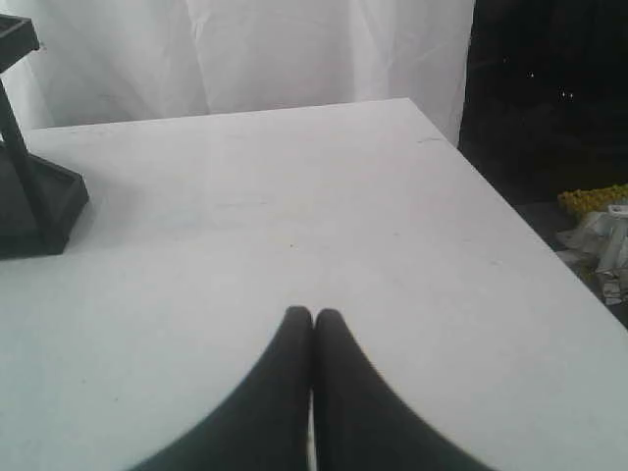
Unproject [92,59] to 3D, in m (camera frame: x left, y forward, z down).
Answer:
(0.343, 0.762, -0.244)

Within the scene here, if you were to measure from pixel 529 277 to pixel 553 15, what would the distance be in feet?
6.276

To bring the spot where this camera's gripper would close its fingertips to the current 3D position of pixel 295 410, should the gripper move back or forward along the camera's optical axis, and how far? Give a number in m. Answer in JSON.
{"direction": "back", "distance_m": 0.046}

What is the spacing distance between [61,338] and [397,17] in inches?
24.54

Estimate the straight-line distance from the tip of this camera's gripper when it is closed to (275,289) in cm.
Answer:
27.3

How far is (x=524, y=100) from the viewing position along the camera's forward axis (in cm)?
211.3

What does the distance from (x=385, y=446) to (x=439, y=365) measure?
10.97 inches

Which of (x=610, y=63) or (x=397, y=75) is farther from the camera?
(x=610, y=63)

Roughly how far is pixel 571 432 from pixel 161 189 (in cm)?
43.2

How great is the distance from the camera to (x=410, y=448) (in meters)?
0.064

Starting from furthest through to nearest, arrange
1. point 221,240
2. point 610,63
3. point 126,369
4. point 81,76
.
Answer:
point 610,63, point 81,76, point 221,240, point 126,369

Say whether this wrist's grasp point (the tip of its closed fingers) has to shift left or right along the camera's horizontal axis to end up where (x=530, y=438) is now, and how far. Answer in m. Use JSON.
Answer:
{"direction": "right", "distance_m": 0.125}

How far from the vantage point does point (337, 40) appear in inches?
29.53

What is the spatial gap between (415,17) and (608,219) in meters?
0.821

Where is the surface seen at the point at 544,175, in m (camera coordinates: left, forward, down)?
(-0.837, 1.763, -0.146)

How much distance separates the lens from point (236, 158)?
59.2cm

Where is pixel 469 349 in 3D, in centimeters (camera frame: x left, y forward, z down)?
(-10.7, 33.3, 9.2)

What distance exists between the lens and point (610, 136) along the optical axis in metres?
1.987

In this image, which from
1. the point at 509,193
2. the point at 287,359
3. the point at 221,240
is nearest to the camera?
the point at 287,359

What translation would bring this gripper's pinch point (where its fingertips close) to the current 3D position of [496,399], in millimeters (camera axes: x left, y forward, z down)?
(-114, 181, 82)

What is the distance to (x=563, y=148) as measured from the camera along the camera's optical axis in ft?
6.300

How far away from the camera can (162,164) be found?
1.920 ft

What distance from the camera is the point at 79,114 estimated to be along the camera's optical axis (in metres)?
0.806

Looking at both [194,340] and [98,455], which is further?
[194,340]

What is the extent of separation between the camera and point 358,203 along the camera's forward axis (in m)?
0.493

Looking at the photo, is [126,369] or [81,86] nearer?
[126,369]

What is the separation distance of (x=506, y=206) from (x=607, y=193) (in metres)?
1.300
